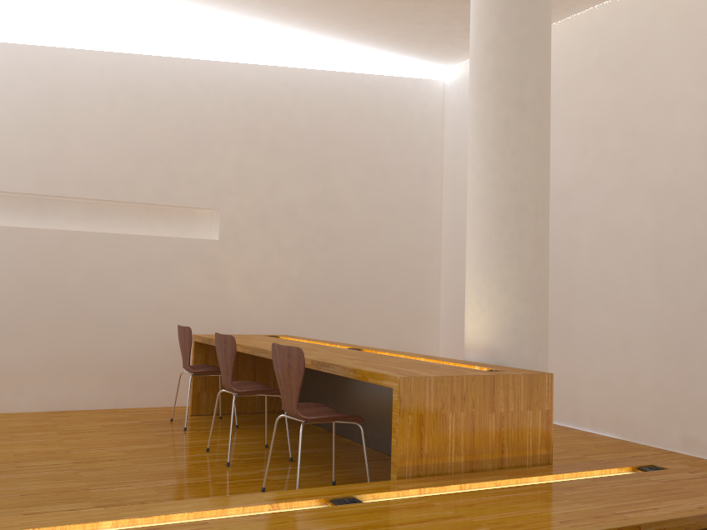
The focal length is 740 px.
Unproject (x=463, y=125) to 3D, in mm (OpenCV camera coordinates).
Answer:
(1053, -1330, 6996)

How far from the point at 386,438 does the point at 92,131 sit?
11.2 ft

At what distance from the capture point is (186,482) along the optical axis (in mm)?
3607

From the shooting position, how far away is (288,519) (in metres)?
2.25

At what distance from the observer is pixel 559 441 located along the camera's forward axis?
4.95m

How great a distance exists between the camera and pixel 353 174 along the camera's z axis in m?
6.85

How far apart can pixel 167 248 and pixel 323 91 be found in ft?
6.67

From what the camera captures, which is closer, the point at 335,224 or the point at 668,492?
the point at 668,492

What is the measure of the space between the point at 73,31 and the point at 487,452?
15.8 ft

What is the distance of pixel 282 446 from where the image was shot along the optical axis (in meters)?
4.54

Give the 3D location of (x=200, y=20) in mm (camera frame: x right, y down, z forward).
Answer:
(-1296, -2075, 6245)

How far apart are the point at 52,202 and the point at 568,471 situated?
457 cm

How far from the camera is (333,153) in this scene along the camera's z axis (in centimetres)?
678

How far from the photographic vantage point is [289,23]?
622 centimetres

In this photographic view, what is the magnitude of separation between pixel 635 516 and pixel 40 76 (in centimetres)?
521

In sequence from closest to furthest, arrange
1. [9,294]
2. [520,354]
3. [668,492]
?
1. [668,492]
2. [520,354]
3. [9,294]

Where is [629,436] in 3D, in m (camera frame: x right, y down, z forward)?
(1.88, 1.17, 5.03)

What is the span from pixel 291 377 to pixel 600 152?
3.27m

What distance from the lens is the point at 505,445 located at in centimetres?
304

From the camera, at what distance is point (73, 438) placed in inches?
182

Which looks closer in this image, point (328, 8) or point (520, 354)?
point (520, 354)

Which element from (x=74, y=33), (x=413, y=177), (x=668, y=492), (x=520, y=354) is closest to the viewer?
(x=668, y=492)

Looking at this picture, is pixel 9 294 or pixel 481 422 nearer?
pixel 481 422
